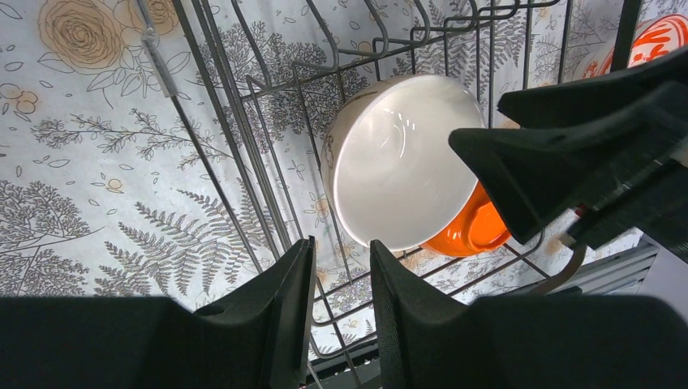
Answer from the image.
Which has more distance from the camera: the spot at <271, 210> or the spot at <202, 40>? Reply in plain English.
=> When the spot at <202, 40> and the spot at <271, 210> are compared by camera distance, the farther is the spot at <271, 210>.
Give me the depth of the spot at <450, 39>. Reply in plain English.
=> The range from the camera to the spot at <450, 39> is 29.1cm.
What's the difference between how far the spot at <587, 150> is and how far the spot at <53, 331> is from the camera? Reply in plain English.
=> The front-to-back separation from the spot at <53, 331> back to the spot at <587, 150> is 11.7cm.
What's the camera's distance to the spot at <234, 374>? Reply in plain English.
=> Seen from the camera, the spot at <234, 374> lies at a depth of 5.6cm.
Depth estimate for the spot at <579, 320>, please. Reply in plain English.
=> The distance between the lens and the spot at <579, 320> is 3.2cm.
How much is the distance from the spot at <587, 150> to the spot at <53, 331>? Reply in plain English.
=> Measured point to point, the spot at <587, 150> and the spot at <53, 331> are 17.9cm apart.
